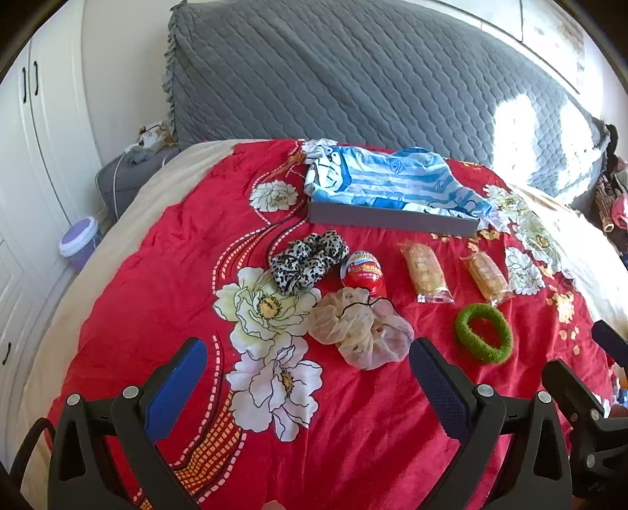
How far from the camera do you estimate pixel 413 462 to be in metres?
0.151

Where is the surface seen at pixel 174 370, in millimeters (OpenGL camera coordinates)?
(-51, -38, -75)

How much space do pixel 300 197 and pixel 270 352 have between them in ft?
0.962

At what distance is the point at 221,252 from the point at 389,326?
0.805 ft

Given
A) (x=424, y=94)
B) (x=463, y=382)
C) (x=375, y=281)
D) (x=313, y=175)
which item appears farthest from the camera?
(x=424, y=94)

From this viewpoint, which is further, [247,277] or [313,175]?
[313,175]

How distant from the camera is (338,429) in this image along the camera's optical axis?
18.4 centimetres

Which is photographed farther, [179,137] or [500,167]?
[179,137]

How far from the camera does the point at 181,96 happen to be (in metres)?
0.664

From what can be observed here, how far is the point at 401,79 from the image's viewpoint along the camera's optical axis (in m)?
0.526

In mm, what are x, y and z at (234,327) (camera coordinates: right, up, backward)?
(-86, -67, -260)

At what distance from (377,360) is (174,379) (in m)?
0.187

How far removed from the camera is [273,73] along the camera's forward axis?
585 mm

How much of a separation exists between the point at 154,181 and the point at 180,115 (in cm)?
39.7

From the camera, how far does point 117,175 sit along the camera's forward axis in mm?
805

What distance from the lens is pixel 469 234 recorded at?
1.152ft

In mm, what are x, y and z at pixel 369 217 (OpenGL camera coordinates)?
(90, 77, -360)

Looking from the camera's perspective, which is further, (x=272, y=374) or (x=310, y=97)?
(x=310, y=97)

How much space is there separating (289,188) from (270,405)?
0.377 meters

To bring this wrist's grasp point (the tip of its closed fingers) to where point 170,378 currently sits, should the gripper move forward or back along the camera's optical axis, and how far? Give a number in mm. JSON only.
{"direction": "back", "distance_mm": 60}

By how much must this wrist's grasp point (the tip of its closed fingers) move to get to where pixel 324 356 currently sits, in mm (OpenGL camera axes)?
(14, -55, -106)

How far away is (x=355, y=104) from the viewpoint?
2.015ft

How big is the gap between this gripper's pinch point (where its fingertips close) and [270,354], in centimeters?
12.6

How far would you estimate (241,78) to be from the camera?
60.6cm

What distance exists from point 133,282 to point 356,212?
34.7cm

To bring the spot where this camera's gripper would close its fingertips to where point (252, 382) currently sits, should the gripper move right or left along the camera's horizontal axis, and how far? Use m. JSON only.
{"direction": "left", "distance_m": 0.056}

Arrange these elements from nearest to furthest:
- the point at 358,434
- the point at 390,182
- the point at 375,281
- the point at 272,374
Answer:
the point at 358,434
the point at 272,374
the point at 375,281
the point at 390,182
